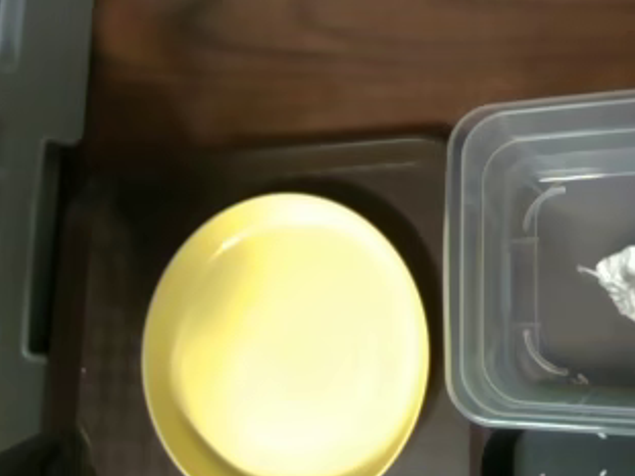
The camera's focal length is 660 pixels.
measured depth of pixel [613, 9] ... 35 cm
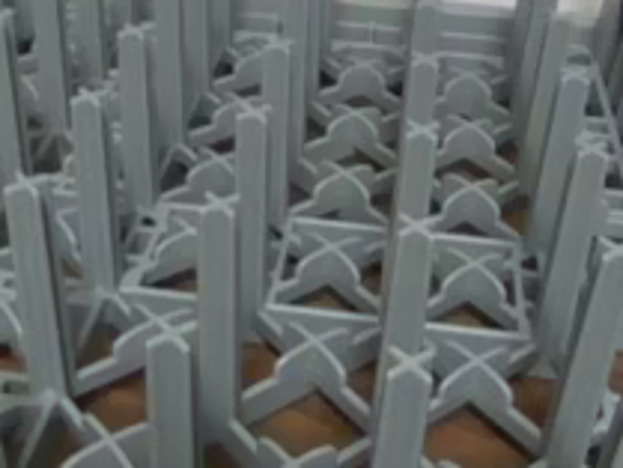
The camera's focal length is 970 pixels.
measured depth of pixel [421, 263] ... 26 cm
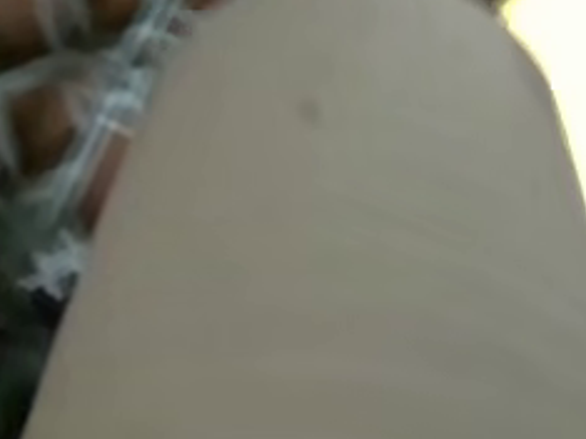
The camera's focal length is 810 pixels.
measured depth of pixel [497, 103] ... 9 cm
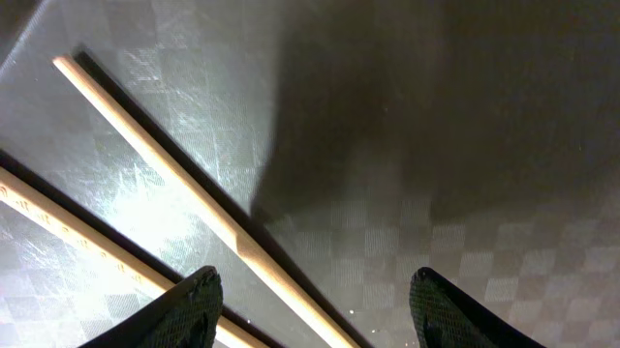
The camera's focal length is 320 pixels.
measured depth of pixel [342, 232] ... 11 cm
